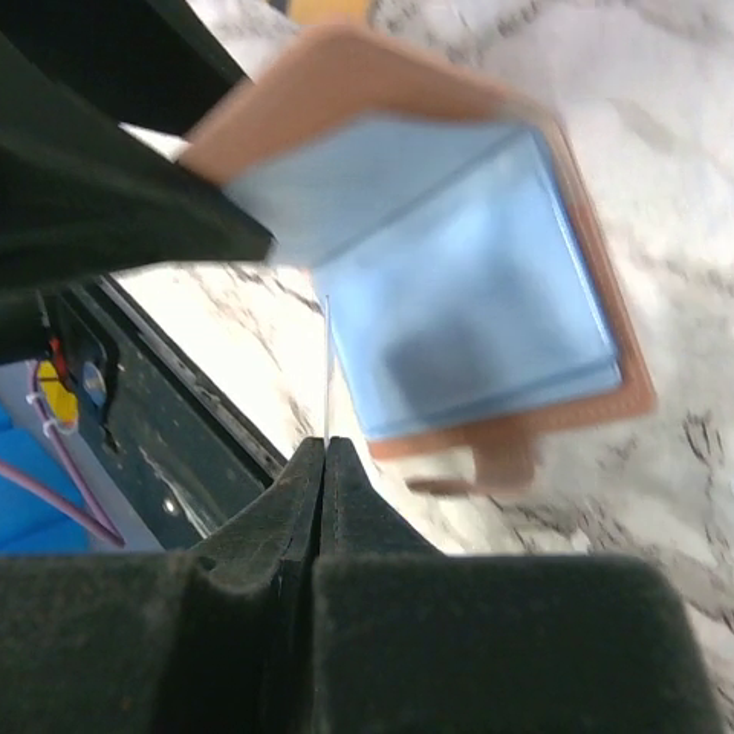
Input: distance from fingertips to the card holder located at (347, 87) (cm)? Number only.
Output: 8.2
